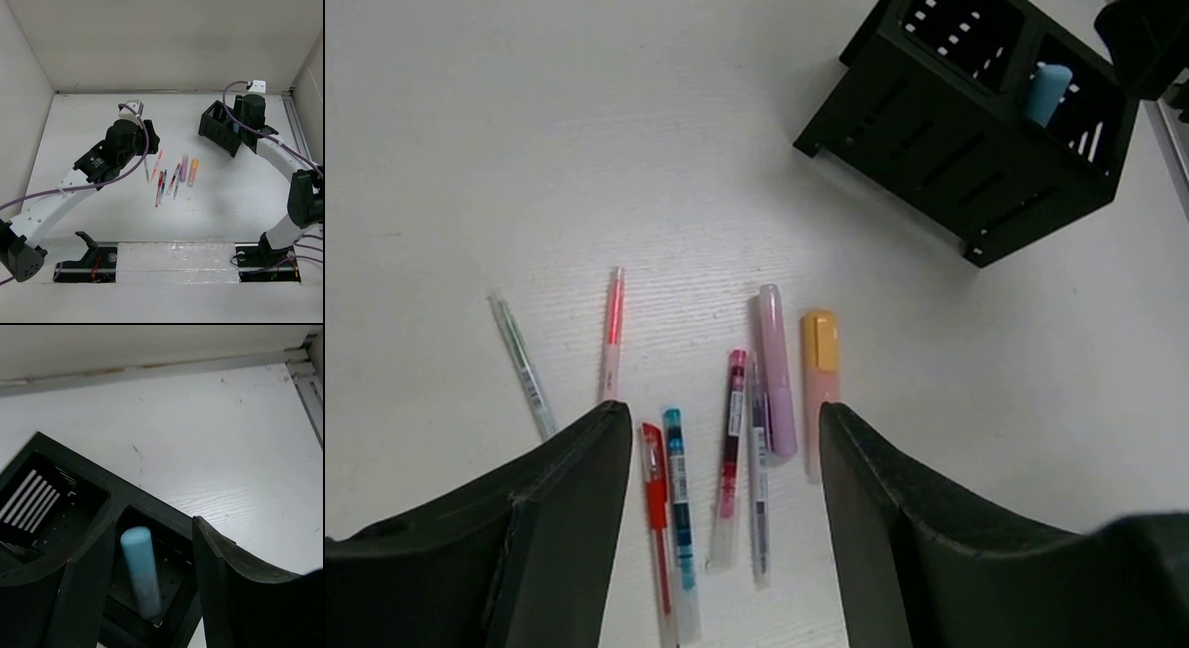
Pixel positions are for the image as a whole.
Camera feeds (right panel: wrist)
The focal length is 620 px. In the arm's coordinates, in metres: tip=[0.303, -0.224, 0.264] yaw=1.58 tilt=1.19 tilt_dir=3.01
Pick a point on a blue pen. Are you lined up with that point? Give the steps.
Blue pen: at (679, 504)
Going straight down, the gripper lands at: (608, 479)
Gap right in the image: about 0.043 m
Gap up in the image: about -0.013 m
Image right, in the arm's axes = (cos(yaw), sin(yaw)) = (cos(1.58), sin(1.58)) = (-0.009, 1.000)
Image up, in the arm's axes = (-sin(yaw), cos(yaw)) = (-1.000, -0.009)
Move = gap right * image right + gap up * image up = 0.043 * (-0.009, 1.000) + (-0.013) * (-1.000, -0.009) = (0.013, 0.043) m
Target = tip + move = (0.303, -0.224) + (0.013, 0.043) = (0.316, -0.181) m
Distance to move = sqrt(0.013^2 + 0.043^2) = 0.045 m
Lined up (within 0.02 m)? 0.045 >= 0.02, so no
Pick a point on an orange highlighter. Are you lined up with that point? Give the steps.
Orange highlighter: at (821, 361)
Going straight down, the gripper lands at: (608, 479)
Gap right in the image: about 0.139 m
Gap up in the image: about 0.082 m
Image right, in the arm's axes = (cos(yaw), sin(yaw)) = (cos(1.58), sin(1.58)) = (-0.009, 1.000)
Image up, in the arm's axes = (-sin(yaw), cos(yaw)) = (-1.000, -0.009)
Move = gap right * image right + gap up * image up = 0.139 * (-0.009, 1.000) + 0.082 * (-1.000, -0.009) = (-0.083, 0.138) m
Target = tip + move = (0.303, -0.224) + (-0.083, 0.138) = (0.220, -0.086) m
Distance to move = sqrt((-0.083)^2 + 0.138^2) = 0.161 m
Lined up (within 0.02 m)? 0.161 >= 0.02, so no
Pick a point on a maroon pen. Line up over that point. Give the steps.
Maroon pen: at (733, 456)
Going straight down, the gripper lands at: (608, 479)
Gap right in the image: about 0.078 m
Gap up in the image: about 0.016 m
Image right, in the arm's axes = (cos(yaw), sin(yaw)) = (cos(1.58), sin(1.58)) = (-0.009, 1.000)
Image up, in the arm's axes = (-sin(yaw), cos(yaw)) = (-1.000, -0.009)
Move = gap right * image right + gap up * image up = 0.078 * (-0.009, 1.000) + 0.016 * (-1.000, -0.009) = (-0.017, 0.078) m
Target = tip + move = (0.303, -0.224) + (-0.017, 0.078) = (0.286, -0.146) m
Distance to move = sqrt((-0.017)^2 + 0.078^2) = 0.080 m
Lined up before moving (within 0.02 m)? 0.080 >= 0.02, so no
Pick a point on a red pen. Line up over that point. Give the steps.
Red pen: at (657, 543)
Going straight down, the gripper lands at: (608, 479)
Gap right in the image: about 0.031 m
Gap up in the image: about -0.037 m
Image right, in the arm's axes = (cos(yaw), sin(yaw)) = (cos(1.58), sin(1.58)) = (-0.009, 1.000)
Image up, in the arm's axes = (-sin(yaw), cos(yaw)) = (-1.000, -0.009)
Move = gap right * image right + gap up * image up = 0.031 * (-0.009, 1.000) + (-0.037) * (-1.000, -0.009) = (0.037, 0.031) m
Target = tip + move = (0.303, -0.224) + (0.037, 0.031) = (0.340, -0.193) m
Distance to move = sqrt(0.037^2 + 0.031^2) = 0.048 m
Lined up before moving (within 0.02 m)? 0.048 >= 0.02, so no
